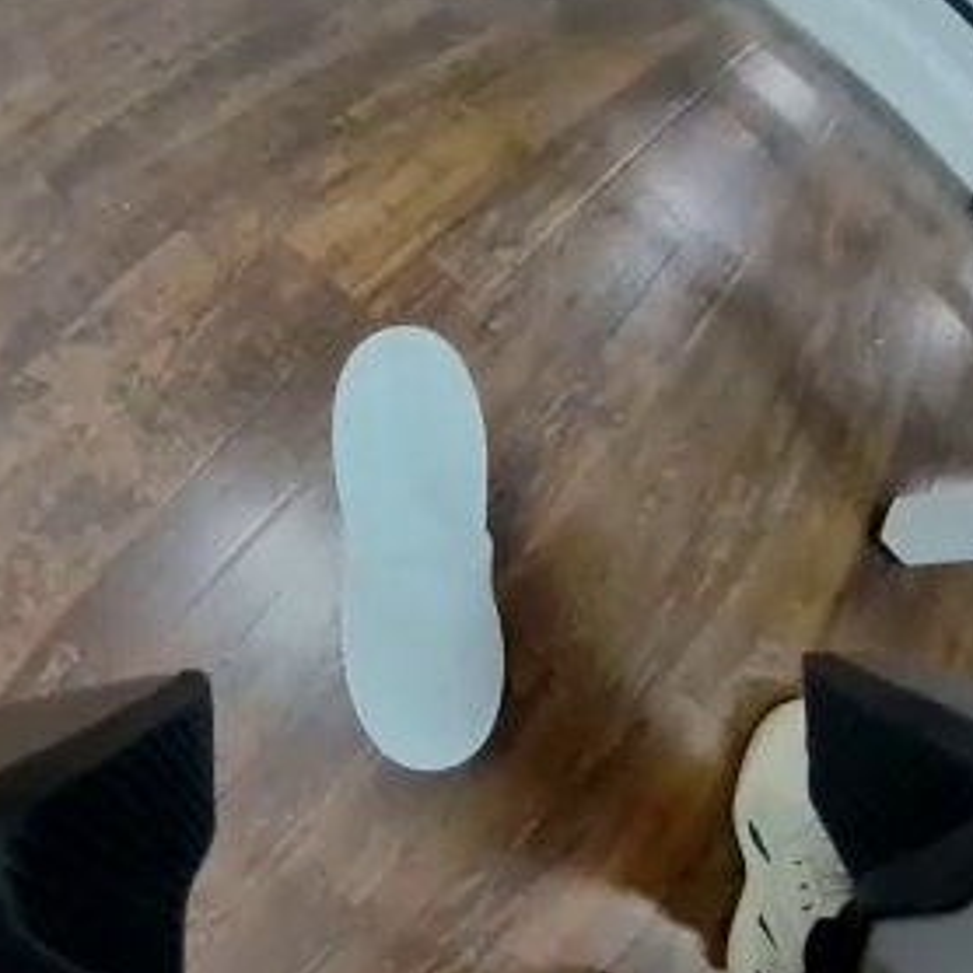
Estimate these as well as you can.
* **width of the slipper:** 0.112 metres
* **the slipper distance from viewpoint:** 0.379 metres
